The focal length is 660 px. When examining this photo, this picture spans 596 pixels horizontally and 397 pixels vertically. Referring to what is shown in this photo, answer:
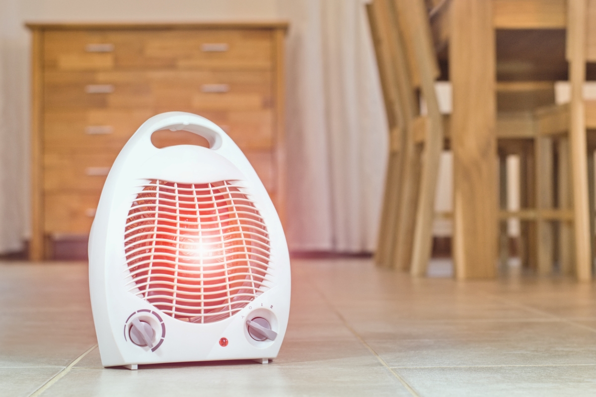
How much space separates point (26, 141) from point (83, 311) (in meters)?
2.24

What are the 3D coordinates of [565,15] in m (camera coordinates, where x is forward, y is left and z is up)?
(1.82, -0.74, 0.51)

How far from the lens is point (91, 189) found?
2.83 meters

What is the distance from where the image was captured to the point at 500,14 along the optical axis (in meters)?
1.84

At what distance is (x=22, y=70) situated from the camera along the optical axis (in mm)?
3273

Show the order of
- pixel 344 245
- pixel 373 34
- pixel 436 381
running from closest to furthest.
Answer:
pixel 436 381 → pixel 373 34 → pixel 344 245

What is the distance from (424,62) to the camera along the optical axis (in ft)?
6.33

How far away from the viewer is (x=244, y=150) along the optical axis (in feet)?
9.31

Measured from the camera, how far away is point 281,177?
110 inches

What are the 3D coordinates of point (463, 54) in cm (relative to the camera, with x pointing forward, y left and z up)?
(184, -46, 40)

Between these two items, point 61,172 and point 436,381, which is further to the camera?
point 61,172

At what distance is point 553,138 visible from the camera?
2096 millimetres

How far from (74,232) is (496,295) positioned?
1964 millimetres

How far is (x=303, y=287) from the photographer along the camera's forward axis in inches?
68.1

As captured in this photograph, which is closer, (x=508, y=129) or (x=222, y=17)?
(x=508, y=129)

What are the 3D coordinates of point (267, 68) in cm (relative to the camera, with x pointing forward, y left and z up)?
(288, 13, 57)

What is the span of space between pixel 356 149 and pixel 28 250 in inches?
67.4

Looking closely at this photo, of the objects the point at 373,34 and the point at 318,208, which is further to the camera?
the point at 318,208

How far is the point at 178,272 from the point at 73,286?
1188 millimetres

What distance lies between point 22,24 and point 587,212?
2632mm

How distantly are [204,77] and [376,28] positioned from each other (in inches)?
31.6

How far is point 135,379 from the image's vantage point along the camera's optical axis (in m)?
0.67

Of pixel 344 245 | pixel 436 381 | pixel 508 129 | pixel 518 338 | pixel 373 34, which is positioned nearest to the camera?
pixel 436 381
